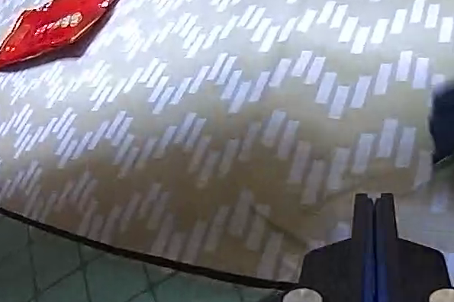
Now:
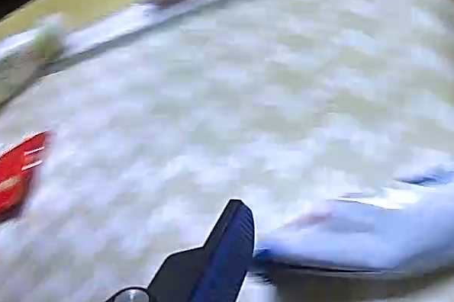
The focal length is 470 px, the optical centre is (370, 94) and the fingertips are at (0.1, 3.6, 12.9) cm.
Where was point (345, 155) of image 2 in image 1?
out of view
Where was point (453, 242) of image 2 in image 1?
out of view
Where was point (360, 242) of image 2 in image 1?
out of view
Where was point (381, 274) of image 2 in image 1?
out of view
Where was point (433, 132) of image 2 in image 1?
out of view
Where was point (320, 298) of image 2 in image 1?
out of view
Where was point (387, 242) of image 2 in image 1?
out of view
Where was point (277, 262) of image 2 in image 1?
out of view
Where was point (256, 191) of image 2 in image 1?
[417, 58]
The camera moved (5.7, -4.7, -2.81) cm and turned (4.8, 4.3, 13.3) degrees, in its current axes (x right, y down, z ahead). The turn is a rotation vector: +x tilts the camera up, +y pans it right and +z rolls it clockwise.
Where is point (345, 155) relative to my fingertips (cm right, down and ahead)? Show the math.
Match in image 1: out of view, so can't triangulate
Depth ≈ 21.6 cm
Right of the camera = (x - centre x) · depth / focal length = (345 - 370) · 21.6 / 470 = -1.1 cm
Down from the camera = (y - centre y) · depth / focal length = (155 - 94) · 21.6 / 470 = 2.8 cm
Offset = (right, down, depth) - fingertips = (-1.1, 2.8, 21.6) - (0.1, 3.6, 12.9) = (-1.2, -0.8, 8.7) cm
Is that point where the fingertips would close? no
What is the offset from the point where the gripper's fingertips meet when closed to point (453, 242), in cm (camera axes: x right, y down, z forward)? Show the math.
Match in image 1: out of view, so can't triangulate
Depth ≈ 15.9 cm
Right of the camera ≈ 2.9 cm
Down from the camera ≈ 5.3 cm
Offset = (right, down, depth) - fingertips = (2.9, 5.3, 15.9) - (0.1, 3.6, 12.9) = (2.8, 1.7, 3.0) cm
Is that point where the fingertips would close? no
